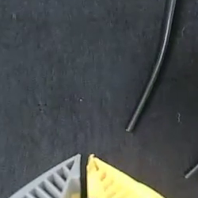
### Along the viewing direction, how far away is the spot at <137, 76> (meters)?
0.164 m

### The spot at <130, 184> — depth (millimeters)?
114 mm

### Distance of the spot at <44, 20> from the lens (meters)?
0.165 m

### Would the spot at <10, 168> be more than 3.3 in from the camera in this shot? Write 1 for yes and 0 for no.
1

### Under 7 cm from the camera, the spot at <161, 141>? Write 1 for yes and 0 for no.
0

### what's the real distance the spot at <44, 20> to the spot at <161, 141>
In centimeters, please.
7.7 cm

